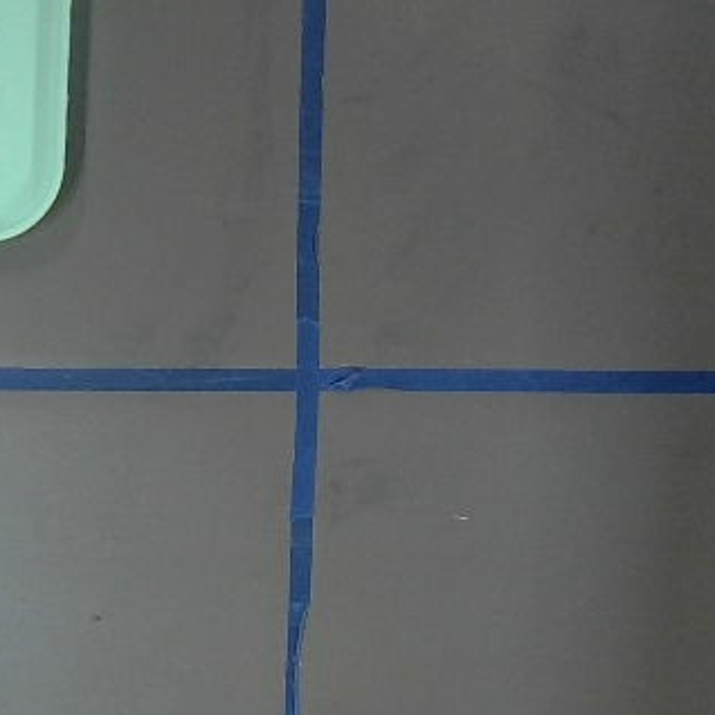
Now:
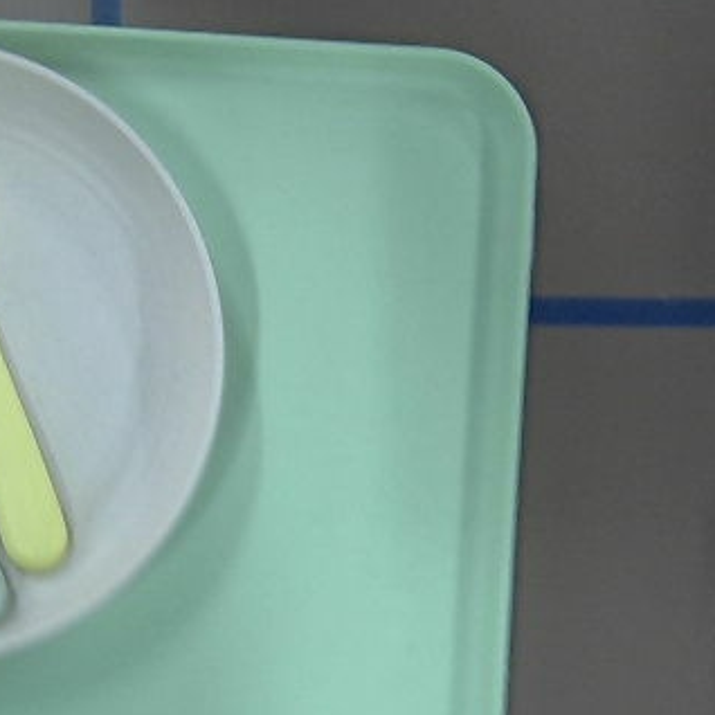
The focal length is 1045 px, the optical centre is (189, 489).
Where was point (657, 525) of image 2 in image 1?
out of view
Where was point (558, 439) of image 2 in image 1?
out of view
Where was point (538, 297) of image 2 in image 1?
out of view
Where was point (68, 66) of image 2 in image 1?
out of view
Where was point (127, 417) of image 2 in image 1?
out of view
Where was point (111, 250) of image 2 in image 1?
out of view
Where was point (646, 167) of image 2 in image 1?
out of view
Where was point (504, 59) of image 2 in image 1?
out of view
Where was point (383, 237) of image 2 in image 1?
out of view
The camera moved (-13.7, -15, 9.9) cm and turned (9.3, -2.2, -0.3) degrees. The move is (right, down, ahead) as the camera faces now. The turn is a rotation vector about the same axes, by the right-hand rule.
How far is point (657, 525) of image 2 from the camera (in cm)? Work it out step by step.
In image 1: out of view, so can't triangulate
Estimated depth: about 36.3 cm
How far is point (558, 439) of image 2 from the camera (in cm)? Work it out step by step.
In image 1: out of view, so can't triangulate
Estimated depth: about 36.4 cm
